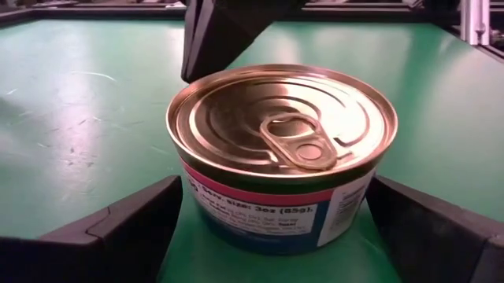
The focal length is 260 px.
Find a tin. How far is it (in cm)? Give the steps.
Location: (282, 129)
Edge pixels: (181, 159), (379, 159)
Apparent span = 379 − 181 = 198 px
Physical span ≈ 6.1 cm
Depth = focal length × physical span / apparent span = 260 × 6.1 / 198 = 8.0 cm
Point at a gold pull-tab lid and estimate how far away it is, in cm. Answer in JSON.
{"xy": [307, 148], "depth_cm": 7.9}
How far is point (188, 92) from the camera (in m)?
0.104
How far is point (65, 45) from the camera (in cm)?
34.1
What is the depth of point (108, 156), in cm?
14.8
